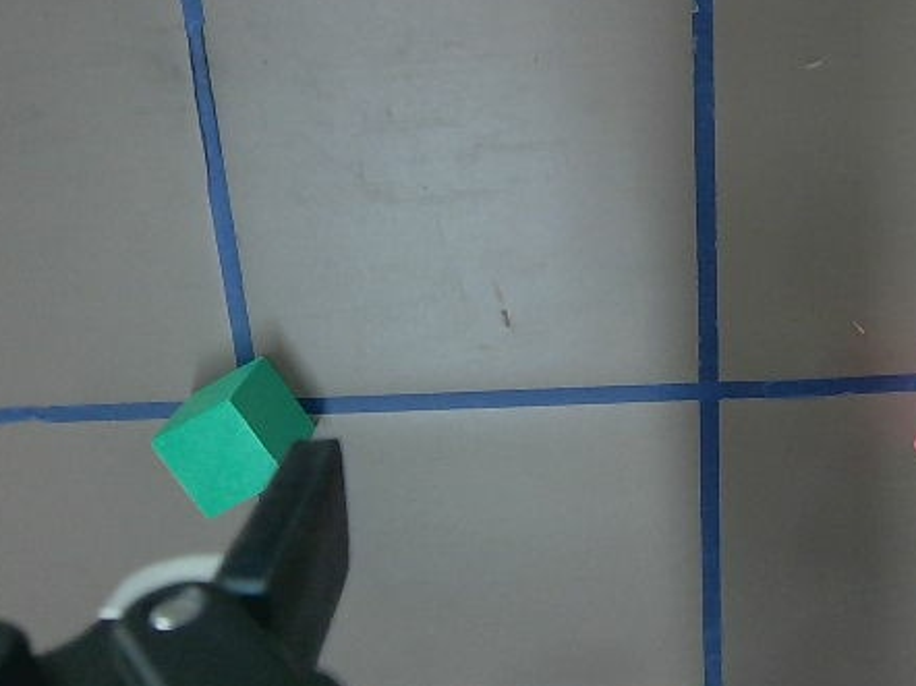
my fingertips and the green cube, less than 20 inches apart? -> yes
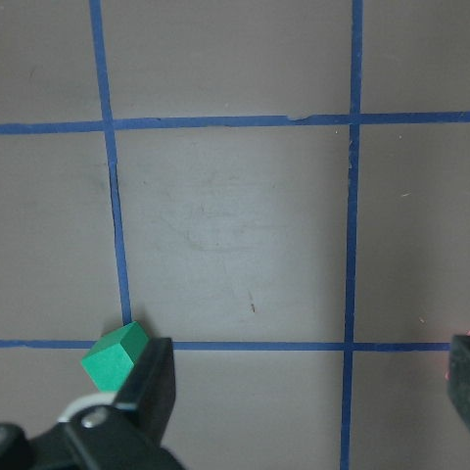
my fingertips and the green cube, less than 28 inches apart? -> yes
